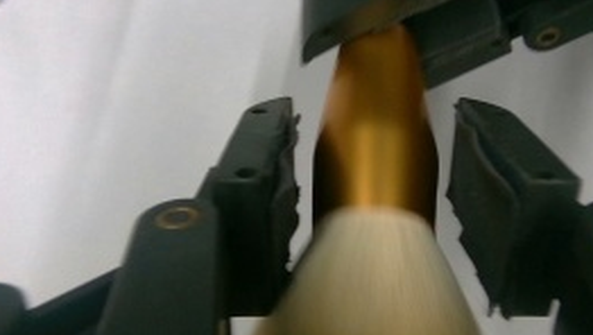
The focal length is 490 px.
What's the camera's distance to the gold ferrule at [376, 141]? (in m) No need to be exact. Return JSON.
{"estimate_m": 0.08}
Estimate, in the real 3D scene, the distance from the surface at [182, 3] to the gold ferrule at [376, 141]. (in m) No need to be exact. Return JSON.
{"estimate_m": 0.12}
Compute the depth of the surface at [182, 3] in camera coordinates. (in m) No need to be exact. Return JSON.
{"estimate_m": 0.18}
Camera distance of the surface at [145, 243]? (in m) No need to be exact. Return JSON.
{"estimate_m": 0.07}
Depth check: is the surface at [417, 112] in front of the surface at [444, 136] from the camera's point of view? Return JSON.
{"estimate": true}
